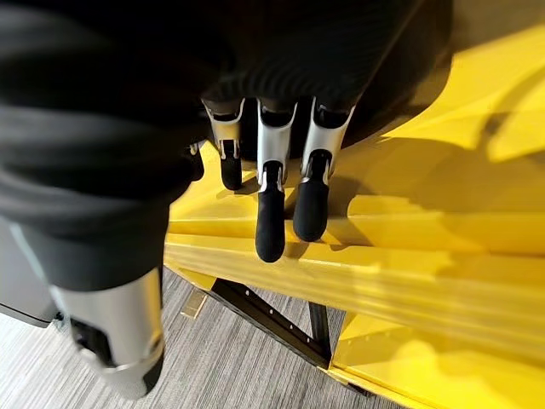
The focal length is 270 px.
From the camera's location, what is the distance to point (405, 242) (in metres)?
0.107

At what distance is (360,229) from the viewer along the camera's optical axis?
0.117 m

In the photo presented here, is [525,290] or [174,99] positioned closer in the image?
[174,99]

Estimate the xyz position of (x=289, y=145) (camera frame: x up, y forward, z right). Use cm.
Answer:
(3.5, 13.1, 1.5)

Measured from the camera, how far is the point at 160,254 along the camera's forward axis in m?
0.069

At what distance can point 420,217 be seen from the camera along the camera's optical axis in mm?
99

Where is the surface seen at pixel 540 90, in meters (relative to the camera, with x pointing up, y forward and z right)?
(0.055, 0.114, 0.122)

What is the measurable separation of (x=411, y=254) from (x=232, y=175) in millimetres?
108

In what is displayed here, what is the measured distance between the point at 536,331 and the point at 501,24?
16.6cm

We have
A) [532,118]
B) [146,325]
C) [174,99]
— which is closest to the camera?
[174,99]

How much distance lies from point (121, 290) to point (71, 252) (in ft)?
0.050

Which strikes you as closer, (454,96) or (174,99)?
(174,99)

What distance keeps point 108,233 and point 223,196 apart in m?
0.139

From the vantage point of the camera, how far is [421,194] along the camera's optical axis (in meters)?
0.107

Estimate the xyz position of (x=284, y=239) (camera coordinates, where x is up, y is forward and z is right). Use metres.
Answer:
(-0.011, 0.131, 0.012)

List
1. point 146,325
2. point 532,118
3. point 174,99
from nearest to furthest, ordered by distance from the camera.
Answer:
point 174,99 < point 146,325 < point 532,118

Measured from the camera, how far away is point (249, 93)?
0.077m

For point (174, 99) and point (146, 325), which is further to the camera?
point (146, 325)

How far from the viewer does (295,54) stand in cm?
6.5

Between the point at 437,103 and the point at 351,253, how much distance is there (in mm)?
100

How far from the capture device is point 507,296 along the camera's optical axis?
79 mm

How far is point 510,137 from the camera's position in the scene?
0.349ft

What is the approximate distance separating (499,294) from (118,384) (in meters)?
0.116
